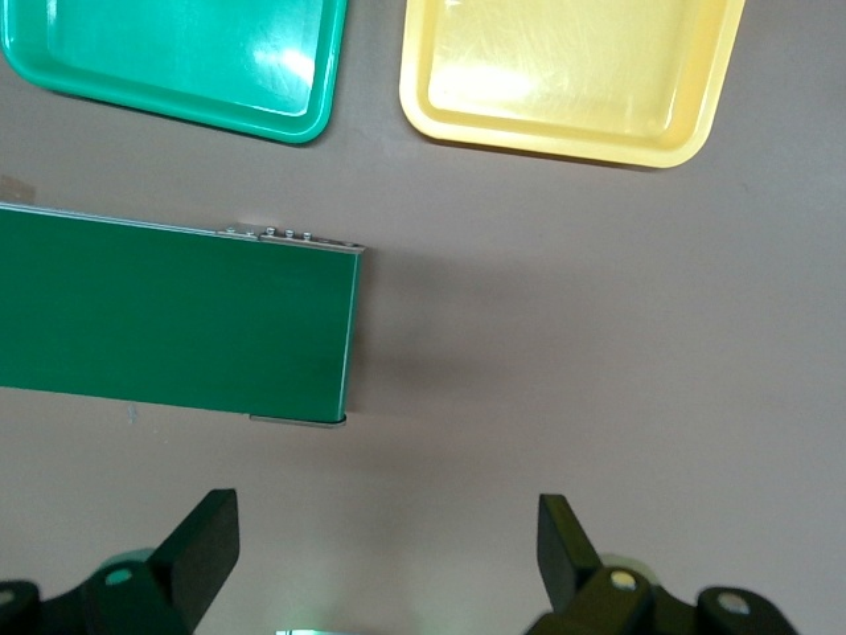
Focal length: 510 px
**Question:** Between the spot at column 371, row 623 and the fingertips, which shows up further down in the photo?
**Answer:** the spot at column 371, row 623

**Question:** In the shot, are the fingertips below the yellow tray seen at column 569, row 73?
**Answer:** yes

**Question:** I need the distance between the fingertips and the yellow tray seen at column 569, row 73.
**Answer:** approx. 40.5 centimetres

